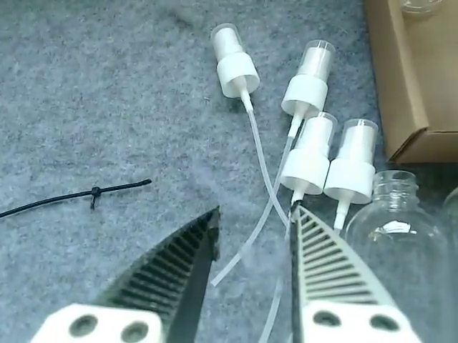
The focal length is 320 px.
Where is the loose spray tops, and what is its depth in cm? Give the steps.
Pixel: (315, 153)
Endpoints: (298, 192), (324, 113)
Size in pixels = √((324 − 298)² + (192 − 113)²) = 83 px
Real size ≈ 4.6 cm
Distance = focal length × real size / size in pixels = 320 × 4.6 / 83 = 17.7 cm
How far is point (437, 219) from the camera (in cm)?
16.2
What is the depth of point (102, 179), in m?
0.197
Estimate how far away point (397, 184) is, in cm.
15.6
